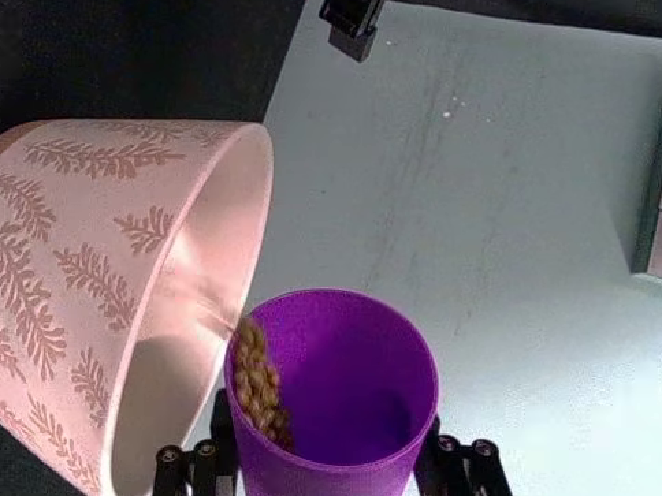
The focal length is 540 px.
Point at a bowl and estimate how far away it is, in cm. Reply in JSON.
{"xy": [95, 293], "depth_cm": 13.1}
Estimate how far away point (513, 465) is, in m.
0.697
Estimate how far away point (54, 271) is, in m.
0.137
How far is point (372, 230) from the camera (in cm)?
77.1
